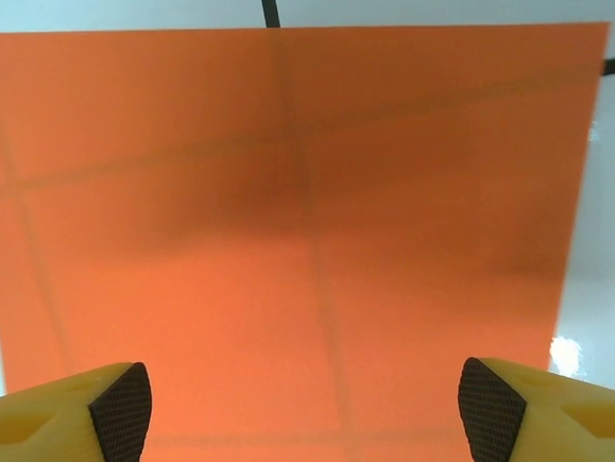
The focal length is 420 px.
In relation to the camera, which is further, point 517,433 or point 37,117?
point 37,117

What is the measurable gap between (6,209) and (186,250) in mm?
68

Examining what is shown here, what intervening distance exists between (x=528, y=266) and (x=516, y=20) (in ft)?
0.210

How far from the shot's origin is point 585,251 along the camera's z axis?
11.4cm

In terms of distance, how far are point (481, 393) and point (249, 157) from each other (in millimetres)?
85

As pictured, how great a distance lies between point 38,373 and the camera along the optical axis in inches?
6.13

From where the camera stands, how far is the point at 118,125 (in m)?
0.128

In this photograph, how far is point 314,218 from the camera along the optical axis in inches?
4.90

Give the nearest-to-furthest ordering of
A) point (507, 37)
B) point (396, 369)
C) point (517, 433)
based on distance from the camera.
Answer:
point (517, 433) → point (507, 37) → point (396, 369)

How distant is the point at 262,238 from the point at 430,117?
0.194 feet

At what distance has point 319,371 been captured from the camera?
13.5cm

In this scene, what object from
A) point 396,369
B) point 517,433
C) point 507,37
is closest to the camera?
point 517,433

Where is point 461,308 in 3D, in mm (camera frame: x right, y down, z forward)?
(45, 22, 123)

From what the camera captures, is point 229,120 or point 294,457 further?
point 294,457

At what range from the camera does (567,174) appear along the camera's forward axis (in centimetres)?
11.1

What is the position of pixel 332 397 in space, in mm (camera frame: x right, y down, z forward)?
(8, 54, 136)

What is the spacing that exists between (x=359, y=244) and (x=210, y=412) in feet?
0.263

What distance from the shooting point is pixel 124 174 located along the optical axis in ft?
0.432

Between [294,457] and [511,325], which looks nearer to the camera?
[511,325]

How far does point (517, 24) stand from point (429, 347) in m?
0.091

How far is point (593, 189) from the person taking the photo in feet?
0.362

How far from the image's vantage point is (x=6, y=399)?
0.232ft

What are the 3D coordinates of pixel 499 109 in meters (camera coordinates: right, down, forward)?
(0.050, -0.032, 0.110)
